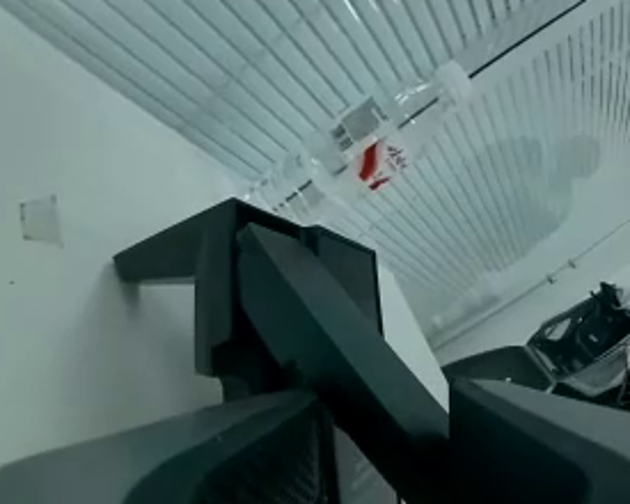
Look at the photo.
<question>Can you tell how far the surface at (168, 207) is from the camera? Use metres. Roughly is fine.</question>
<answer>0.25</answer>
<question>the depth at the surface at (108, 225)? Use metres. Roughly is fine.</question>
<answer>0.20</answer>
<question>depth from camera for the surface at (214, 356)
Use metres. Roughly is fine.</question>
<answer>0.13</answer>
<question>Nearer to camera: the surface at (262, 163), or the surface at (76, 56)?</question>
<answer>surface at (76, 56)</answer>
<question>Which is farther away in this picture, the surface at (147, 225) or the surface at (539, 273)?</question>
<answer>surface at (539, 273)</answer>
